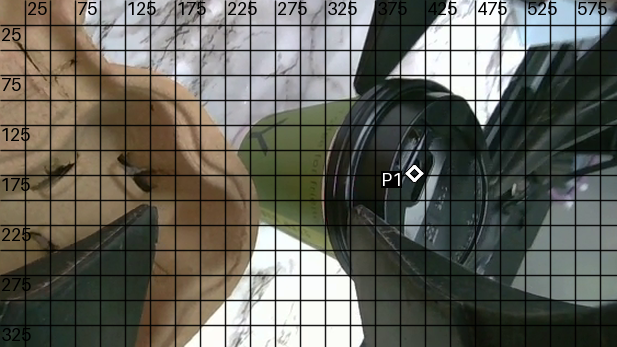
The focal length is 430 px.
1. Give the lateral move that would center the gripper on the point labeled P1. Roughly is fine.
Estimate: 6 centimetres to the right.
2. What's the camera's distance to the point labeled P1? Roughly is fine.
About 16 centimetres from the camera.
